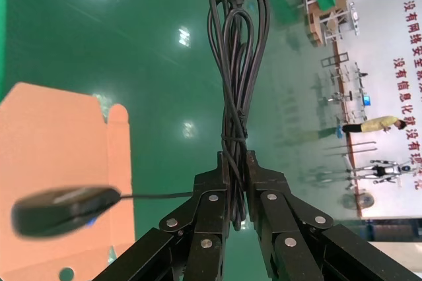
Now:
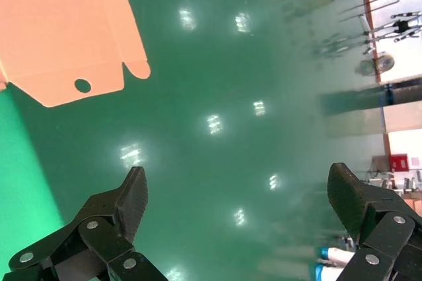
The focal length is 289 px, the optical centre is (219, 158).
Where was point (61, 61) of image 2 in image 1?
[54, 251]
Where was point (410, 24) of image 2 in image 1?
[387, 170]
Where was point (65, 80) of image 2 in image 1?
[51, 270]
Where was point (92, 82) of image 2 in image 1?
[76, 271]
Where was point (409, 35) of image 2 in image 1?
[386, 180]
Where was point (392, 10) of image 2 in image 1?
[371, 155]
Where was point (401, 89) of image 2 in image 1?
[381, 226]
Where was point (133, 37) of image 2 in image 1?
[127, 221]
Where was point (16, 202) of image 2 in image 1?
out of view
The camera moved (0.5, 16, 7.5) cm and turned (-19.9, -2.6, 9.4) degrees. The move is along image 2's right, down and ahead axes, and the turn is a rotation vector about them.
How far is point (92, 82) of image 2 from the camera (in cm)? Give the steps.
In image 1: (76, 271)
Lens distortion: small
With the camera's turn undone = (76, 271) rotated by (19.9, 2.6, -9.4) degrees = (113, 183)
Parallax in y = 183 - 82 = 101 px
Pixels from centre = 183 - 158 = 25 px
Depth = (focal length · move down - pixels from centre · move ahead) / parallax = (289 · 16 - 25 · 7.5) / 101 = (4624 - 187.5) / 101 = 4436.5 / 101 = 43.9 cm
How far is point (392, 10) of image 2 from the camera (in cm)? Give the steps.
In image 1: (371, 155)
Lens distortion: small
With the camera's turn undone = (371, 155) rotated by (19.9, 2.6, -9.4) degrees = (390, 19)
Parallax in y = 19 - 10 = 9 px, too small to triangulate
Estimated depth ≈ 503.0 cm
